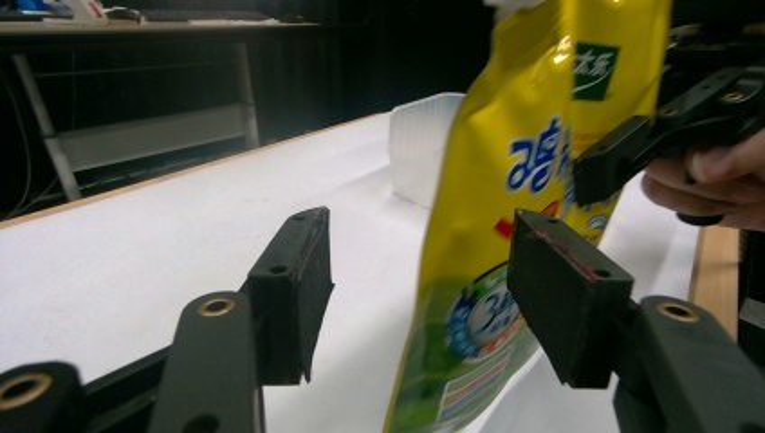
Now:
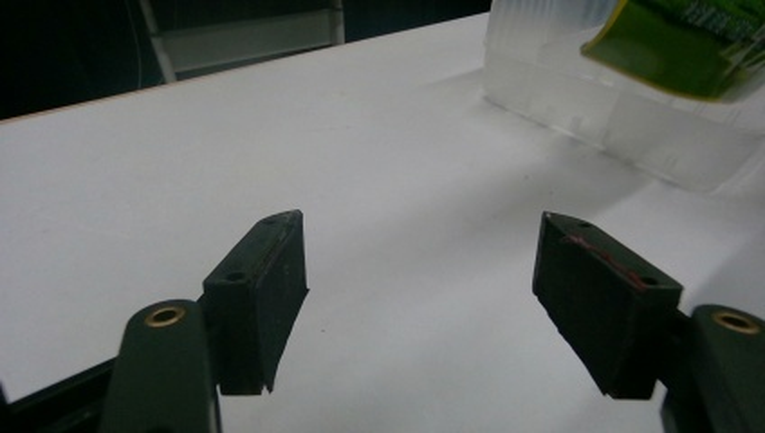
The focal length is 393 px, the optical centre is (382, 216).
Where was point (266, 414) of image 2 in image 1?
out of view
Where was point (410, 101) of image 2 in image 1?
[329, 202]
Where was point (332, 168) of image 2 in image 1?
hidden
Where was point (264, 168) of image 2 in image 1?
[196, 283]
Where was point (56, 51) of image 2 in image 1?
out of view
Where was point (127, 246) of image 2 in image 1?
hidden
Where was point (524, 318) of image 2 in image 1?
hidden
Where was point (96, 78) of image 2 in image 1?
out of view
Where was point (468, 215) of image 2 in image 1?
[393, 306]
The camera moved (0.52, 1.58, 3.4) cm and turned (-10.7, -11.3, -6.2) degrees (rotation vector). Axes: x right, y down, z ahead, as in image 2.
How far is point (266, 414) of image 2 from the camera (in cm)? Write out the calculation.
Match in image 1: out of view, so can't triangulate
Estimated depth ≈ 16.1 cm
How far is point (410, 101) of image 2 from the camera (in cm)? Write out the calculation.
Match in image 1: (329, 202)
Lens distortion: small
With the camera's turn undone = (329, 202) rotated by (10.7, 11.3, 6.2) degrees = (412, 126)
Parallax in y = 126 − 101 = 25 px
Pixels from centre = 126 − 216 = -90 px
Depth = (focal length × move down − pixels from centre × move ahead) / parallax = (393 × 1.58 − (-90) × 3.4) / 25 = (620.94 − (-306)) / 25 = 926.94 / 25 = 37.1 cm
